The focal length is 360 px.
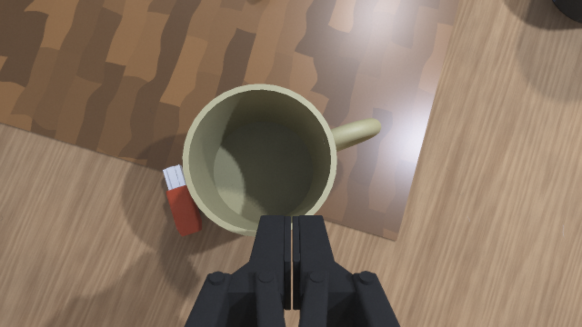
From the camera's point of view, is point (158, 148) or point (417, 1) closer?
point (158, 148)

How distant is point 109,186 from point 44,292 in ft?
0.273

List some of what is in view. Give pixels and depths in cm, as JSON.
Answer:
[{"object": "mug", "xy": [264, 155], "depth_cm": 25.9}, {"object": "plug", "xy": [182, 202], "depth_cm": 24.3}]

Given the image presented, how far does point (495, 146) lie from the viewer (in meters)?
0.275

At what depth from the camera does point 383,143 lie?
0.882 ft

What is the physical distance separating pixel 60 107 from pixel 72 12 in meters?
0.071

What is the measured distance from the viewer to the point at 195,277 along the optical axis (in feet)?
0.834

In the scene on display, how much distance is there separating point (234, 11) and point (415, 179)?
0.185 m

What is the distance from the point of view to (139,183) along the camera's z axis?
0.847 ft

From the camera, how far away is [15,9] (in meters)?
0.263

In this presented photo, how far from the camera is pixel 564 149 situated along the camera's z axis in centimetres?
27.8

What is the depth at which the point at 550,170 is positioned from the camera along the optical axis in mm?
276

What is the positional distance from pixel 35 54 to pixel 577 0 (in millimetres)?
399

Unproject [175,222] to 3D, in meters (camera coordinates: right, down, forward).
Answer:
(-0.077, 0.039, 0.241)

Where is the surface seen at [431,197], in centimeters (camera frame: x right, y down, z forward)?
(10.4, 2.5, 26.9)

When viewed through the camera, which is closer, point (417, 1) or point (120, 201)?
point (120, 201)

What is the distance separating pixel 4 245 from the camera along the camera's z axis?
249 millimetres
